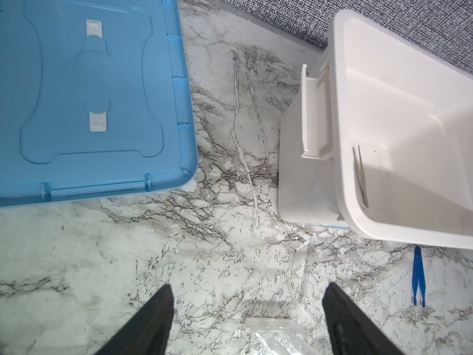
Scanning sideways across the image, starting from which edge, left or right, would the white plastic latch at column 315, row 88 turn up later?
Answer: left
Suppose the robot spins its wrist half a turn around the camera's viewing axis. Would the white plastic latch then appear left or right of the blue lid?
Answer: left
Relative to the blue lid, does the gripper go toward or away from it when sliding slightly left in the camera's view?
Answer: toward
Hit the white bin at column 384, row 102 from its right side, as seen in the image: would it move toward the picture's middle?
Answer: yes
